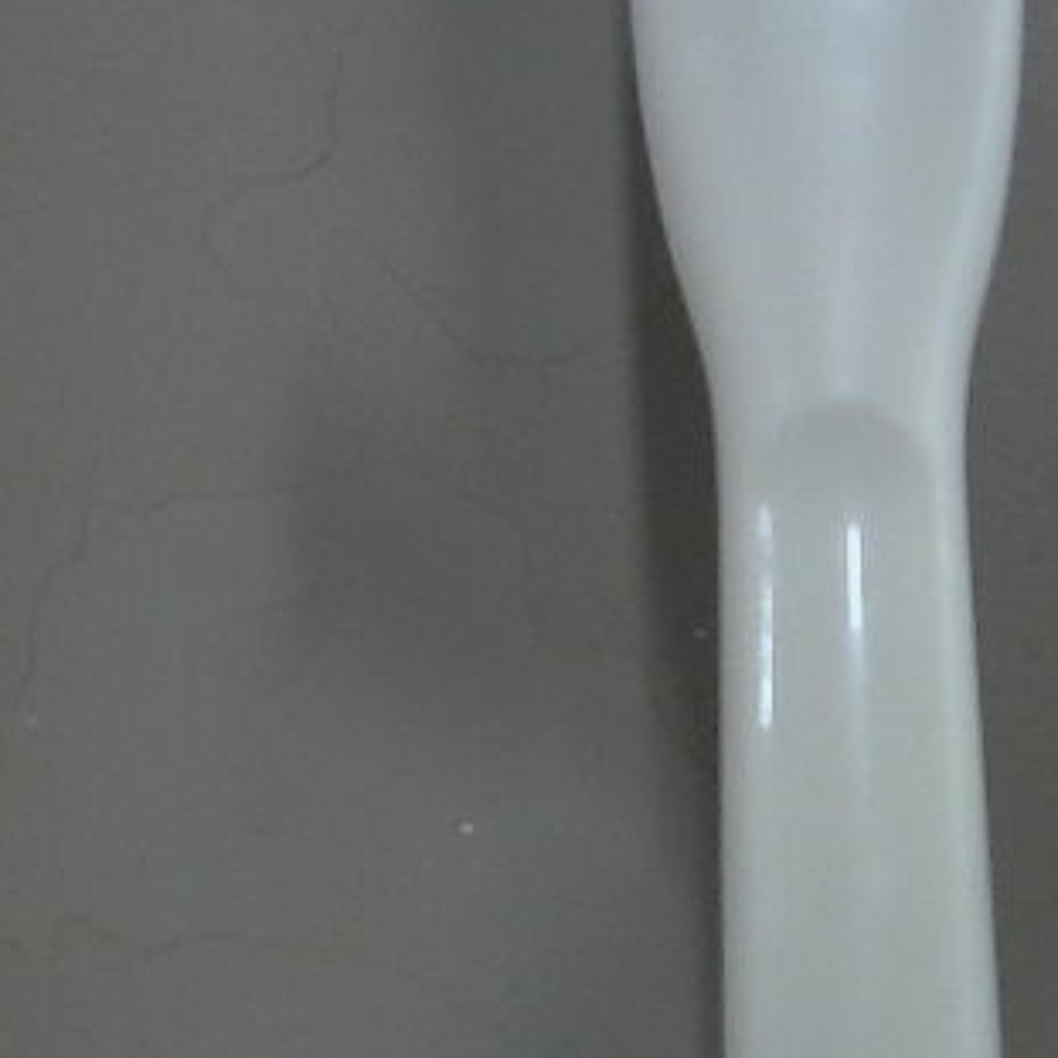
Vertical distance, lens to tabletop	24.7 centimetres.
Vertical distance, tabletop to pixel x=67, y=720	0.0 centimetres.
